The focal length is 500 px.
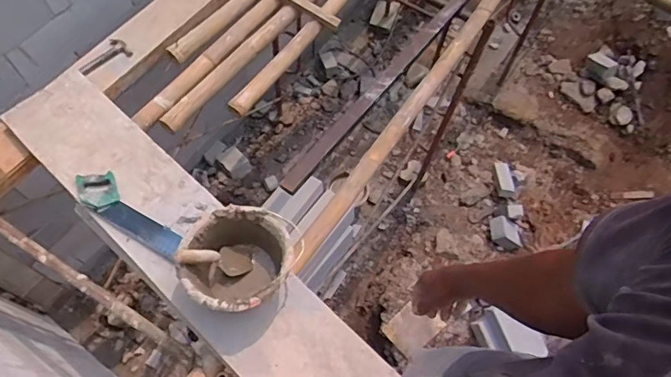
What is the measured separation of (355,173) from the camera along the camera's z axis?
6.131 ft

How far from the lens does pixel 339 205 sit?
179.3cm

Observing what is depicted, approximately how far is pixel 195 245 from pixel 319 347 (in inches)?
18.85

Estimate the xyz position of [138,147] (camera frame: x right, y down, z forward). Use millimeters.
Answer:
(-691, -143, 1757)

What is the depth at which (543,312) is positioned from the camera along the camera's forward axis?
0.523 metres

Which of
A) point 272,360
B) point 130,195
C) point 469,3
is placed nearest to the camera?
point 272,360

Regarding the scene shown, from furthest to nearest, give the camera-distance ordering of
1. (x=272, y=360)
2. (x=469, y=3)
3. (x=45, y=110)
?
(x=469, y=3), (x=45, y=110), (x=272, y=360)

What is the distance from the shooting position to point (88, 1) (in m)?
2.332

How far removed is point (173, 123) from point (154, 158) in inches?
11.85

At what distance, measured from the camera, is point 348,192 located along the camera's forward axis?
1836 mm

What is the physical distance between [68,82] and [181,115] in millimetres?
431

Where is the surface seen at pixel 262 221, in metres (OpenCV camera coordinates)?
(-0.209, 0.095, 1.438)

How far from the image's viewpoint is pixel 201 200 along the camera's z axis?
1.677 metres

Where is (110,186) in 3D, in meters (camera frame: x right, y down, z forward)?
(-0.732, -0.007, 1.626)

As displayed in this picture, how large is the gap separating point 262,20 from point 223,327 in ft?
4.627

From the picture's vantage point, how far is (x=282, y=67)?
2156 millimetres

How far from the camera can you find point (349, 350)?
1497 mm

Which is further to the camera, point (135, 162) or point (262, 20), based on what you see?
point (262, 20)

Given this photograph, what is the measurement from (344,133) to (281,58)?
0.441m

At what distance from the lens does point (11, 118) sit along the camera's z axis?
1849 millimetres

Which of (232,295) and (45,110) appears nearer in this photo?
(232,295)

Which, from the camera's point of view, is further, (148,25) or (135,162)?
(148,25)

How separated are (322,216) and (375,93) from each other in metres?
0.620
